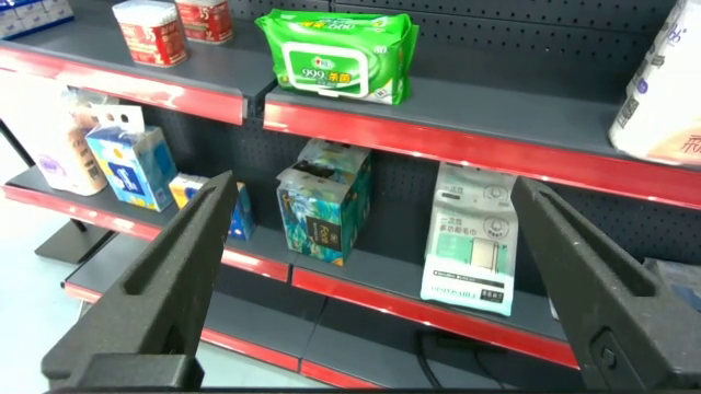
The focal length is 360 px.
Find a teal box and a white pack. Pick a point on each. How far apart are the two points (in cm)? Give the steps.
Teal box: pixel (133, 153), depth ≈ 75.2 cm
White pack: pixel (473, 233), depth ≈ 72.5 cm
Gap in the image plane ≈ 73.0 cm
Depth gap = 75.2 - 72.5 = 2.7 cm
Total distance = √(gap in the image plane² + depth gap²) = √(73.0² + 2.7²) = 73.0 cm
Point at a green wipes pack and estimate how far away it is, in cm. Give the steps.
Location: (342, 53)
Opposite edges: (271, 53), (410, 59)
Apparent span = √((410 - 271)² + (59 - 53)²) = 139 px
Actual span ≈ 18.4 cm
Depth = focal length × actual span / apparent span = 360 × 18.4 / 139 = 47.7 cm
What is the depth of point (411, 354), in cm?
98.7
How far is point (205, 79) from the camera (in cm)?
52.6
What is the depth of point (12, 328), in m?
1.136
